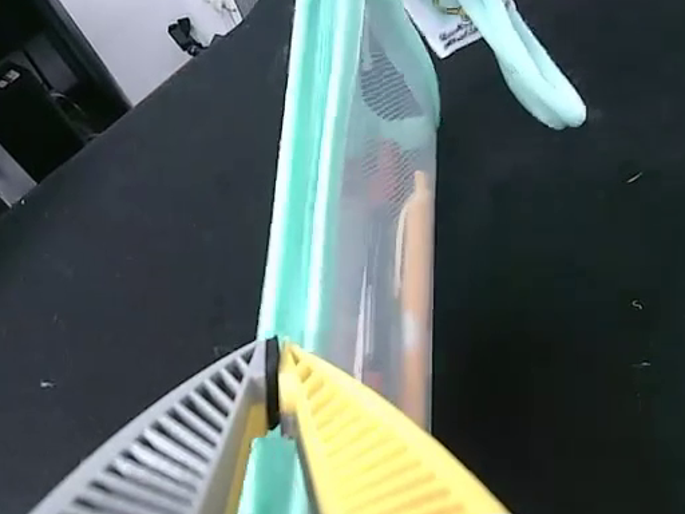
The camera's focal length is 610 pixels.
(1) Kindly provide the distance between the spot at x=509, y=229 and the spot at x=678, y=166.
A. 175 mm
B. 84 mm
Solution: B.
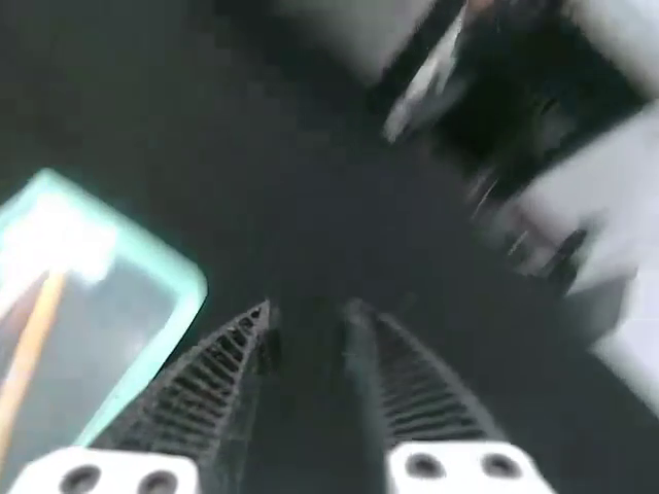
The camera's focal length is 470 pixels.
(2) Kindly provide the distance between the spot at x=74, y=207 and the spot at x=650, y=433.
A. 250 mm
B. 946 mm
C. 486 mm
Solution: C.
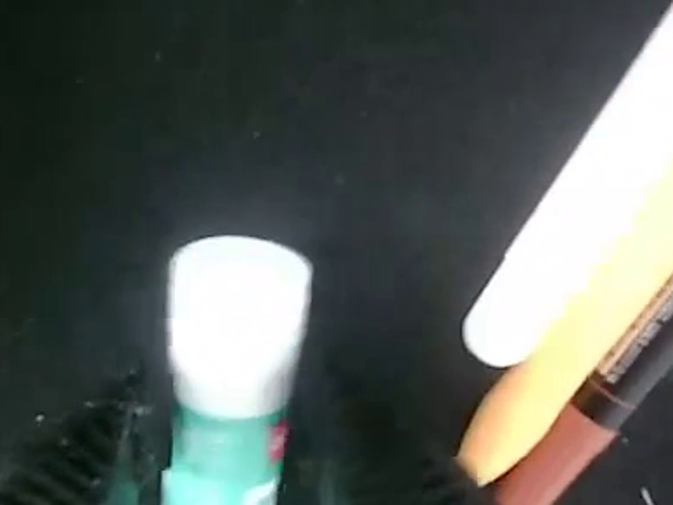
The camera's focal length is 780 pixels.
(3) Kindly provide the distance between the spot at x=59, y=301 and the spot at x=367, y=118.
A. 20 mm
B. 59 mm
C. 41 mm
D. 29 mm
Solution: B.
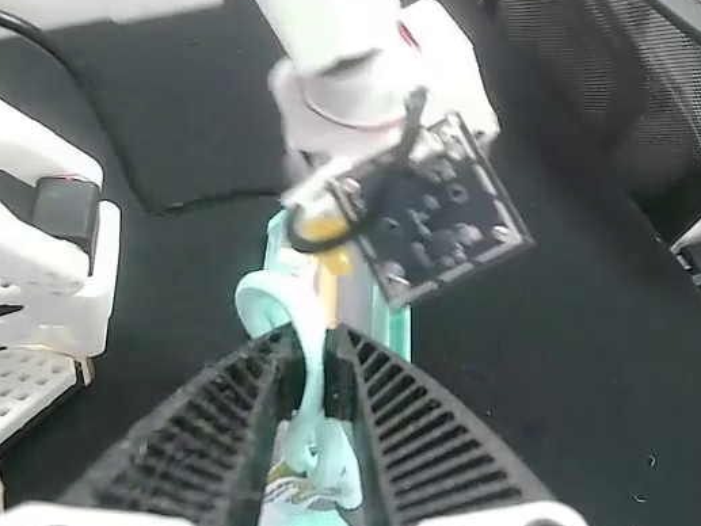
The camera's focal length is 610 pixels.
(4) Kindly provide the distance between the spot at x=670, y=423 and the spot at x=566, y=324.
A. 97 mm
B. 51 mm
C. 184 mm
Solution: A.
